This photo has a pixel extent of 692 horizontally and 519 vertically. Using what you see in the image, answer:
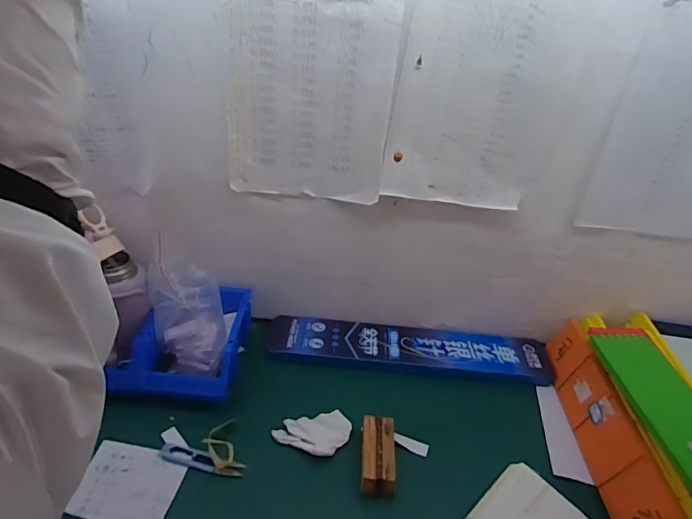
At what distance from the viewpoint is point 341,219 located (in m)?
0.683

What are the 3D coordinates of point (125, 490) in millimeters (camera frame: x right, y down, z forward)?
(-254, 266, 543)

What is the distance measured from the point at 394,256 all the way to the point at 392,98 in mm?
237

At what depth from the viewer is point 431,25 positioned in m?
0.549

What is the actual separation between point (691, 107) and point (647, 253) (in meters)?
0.213

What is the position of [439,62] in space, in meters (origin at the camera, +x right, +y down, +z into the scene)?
(0.113, -0.240, 0.572)

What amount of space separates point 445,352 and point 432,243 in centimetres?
18.0

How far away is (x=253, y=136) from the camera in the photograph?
62.0 cm

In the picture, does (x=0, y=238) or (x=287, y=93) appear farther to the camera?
(x=287, y=93)

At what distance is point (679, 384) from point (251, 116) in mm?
648

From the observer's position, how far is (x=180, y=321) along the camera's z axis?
62.2 cm

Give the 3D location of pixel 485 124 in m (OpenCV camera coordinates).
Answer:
(0.182, -0.177, 0.616)

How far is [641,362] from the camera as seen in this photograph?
24.54 inches

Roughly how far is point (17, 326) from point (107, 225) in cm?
54.9

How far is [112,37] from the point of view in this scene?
570 millimetres

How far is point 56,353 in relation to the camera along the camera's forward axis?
173mm

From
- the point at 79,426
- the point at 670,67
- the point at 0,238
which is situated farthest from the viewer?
the point at 670,67

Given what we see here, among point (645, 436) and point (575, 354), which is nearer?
point (645, 436)

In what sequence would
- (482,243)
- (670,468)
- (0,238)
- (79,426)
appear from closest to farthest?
(0,238) → (79,426) → (670,468) → (482,243)

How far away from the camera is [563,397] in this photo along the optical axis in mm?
704

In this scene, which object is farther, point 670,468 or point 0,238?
point 670,468

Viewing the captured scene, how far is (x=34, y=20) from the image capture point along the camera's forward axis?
18.8cm

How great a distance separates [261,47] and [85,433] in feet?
1.632
